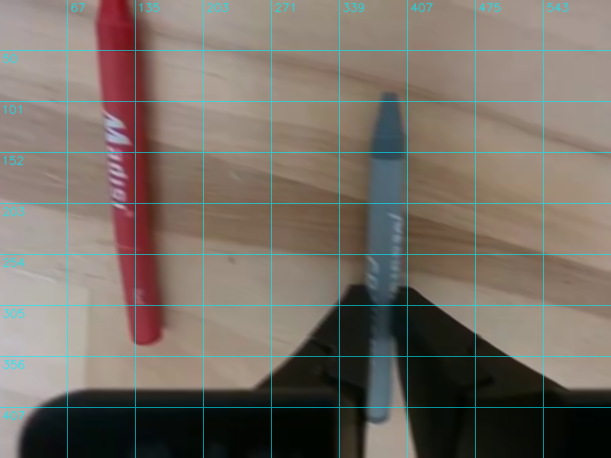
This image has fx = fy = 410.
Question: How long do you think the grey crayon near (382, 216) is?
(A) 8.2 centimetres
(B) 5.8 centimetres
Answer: A

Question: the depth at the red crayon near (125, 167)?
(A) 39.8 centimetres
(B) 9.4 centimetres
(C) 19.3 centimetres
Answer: B

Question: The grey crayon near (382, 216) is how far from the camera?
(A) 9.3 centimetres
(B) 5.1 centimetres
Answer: A

